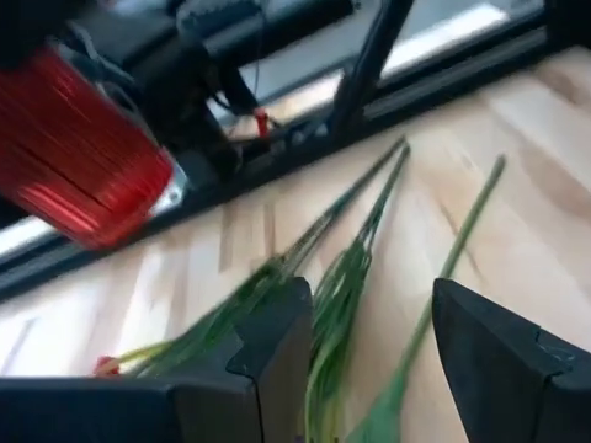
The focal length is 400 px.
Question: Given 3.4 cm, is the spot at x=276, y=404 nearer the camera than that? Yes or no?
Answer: no

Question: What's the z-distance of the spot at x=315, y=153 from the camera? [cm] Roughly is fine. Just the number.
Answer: 38

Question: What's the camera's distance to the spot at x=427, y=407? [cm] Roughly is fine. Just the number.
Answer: 19

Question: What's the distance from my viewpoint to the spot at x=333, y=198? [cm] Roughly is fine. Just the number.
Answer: 33

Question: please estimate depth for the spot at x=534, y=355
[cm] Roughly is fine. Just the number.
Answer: 6

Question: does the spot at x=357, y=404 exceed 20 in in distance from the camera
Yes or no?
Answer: no

